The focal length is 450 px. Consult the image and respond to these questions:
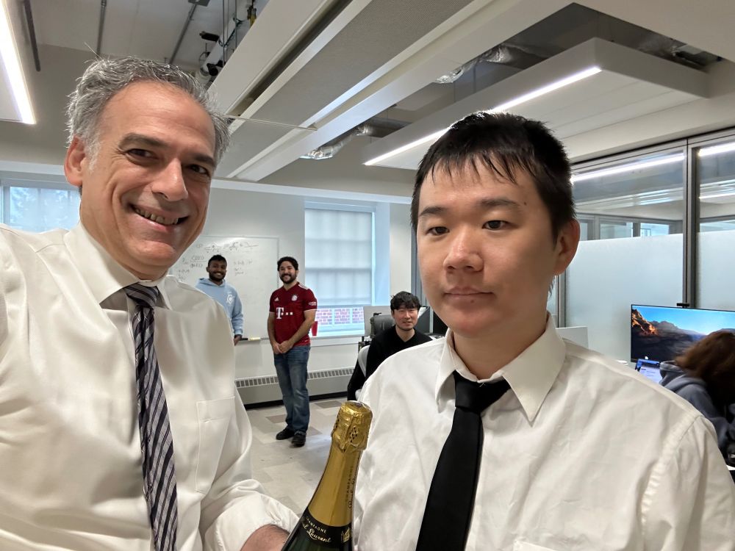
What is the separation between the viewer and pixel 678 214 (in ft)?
12.7

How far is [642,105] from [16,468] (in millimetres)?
3967

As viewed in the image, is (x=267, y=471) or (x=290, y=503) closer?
(x=290, y=503)

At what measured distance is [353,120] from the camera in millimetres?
3408

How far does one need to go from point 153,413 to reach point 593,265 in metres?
4.67

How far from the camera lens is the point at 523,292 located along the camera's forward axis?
0.76m

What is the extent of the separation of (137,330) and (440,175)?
2.22ft

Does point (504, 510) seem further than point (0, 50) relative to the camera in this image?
No

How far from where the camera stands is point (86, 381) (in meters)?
0.81

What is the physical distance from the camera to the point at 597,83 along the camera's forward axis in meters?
2.80

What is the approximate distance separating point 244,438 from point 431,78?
2310 mm

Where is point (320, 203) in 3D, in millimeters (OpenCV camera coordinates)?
(-744, -1143, 7105)

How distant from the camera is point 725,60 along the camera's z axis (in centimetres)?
318

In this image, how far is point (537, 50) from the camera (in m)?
3.74

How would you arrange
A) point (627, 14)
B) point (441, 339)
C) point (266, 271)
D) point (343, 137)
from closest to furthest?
point (441, 339)
point (627, 14)
point (343, 137)
point (266, 271)

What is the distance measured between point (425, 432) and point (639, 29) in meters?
3.78

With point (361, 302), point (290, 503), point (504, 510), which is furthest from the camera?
point (361, 302)

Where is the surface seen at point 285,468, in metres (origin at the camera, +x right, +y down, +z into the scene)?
(-0.73, 1.71, 3.95)

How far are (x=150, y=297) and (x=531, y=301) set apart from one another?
0.77 meters

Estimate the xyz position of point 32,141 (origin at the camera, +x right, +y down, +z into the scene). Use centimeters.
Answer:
(-301, -121, 401)

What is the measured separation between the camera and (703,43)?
2.39 m

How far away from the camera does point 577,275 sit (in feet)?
15.7

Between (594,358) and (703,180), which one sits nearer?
(594,358)
